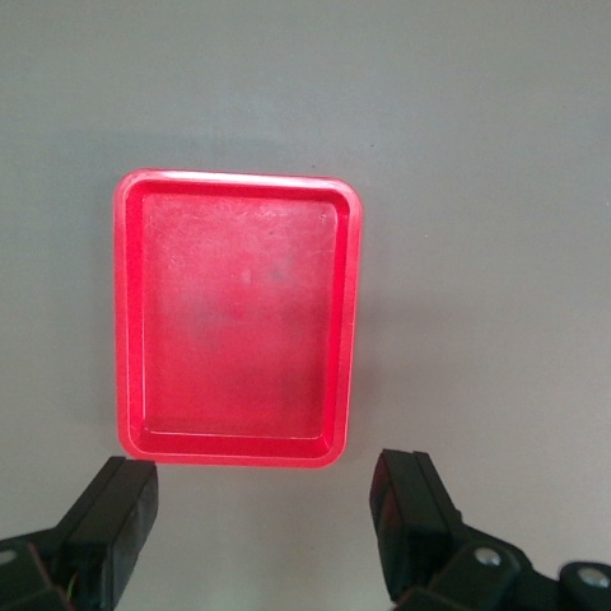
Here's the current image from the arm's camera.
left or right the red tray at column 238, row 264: Left
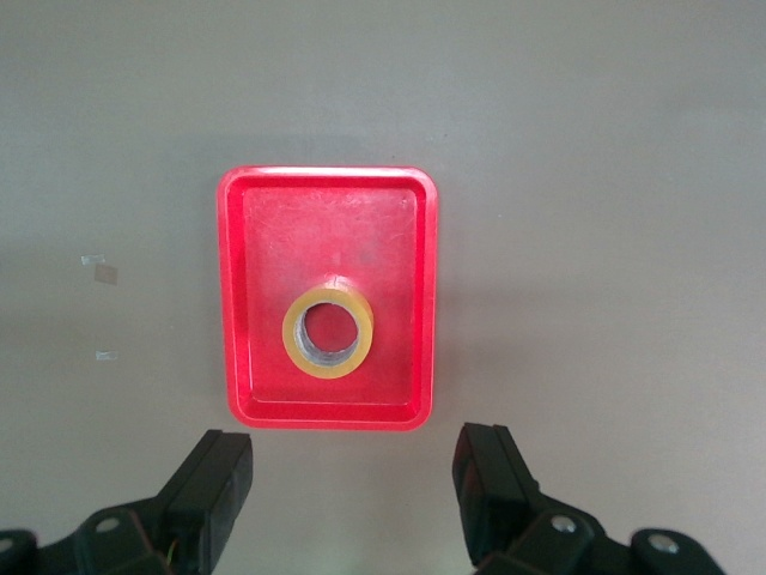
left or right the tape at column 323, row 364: Left
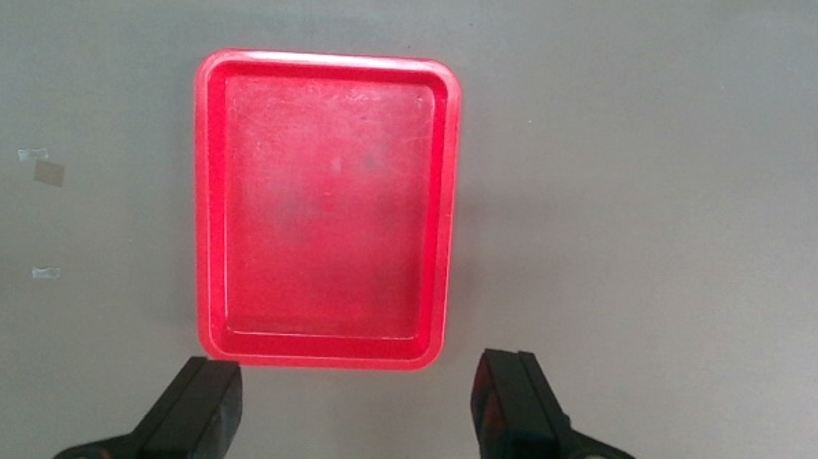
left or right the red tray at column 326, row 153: Left
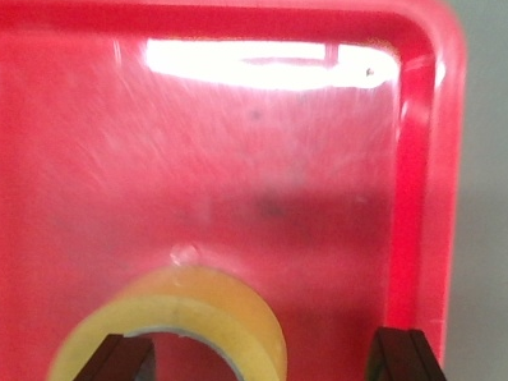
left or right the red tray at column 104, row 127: Left
